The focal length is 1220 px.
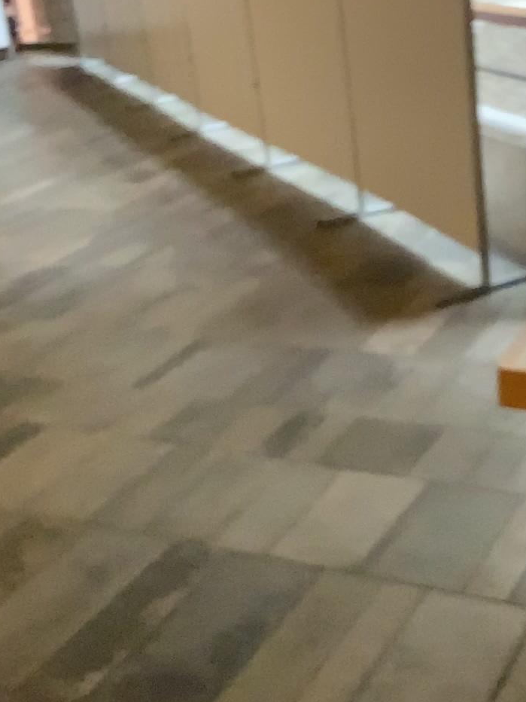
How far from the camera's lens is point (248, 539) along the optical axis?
2.97m

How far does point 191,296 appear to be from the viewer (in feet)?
15.3

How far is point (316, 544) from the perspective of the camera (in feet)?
9.53

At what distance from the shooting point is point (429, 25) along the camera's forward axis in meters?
4.36

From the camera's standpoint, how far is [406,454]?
3280 mm

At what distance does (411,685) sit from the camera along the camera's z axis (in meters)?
2.37

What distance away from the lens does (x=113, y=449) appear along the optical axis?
3.54 m

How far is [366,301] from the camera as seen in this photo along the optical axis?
442 cm

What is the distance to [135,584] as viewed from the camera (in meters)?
2.84
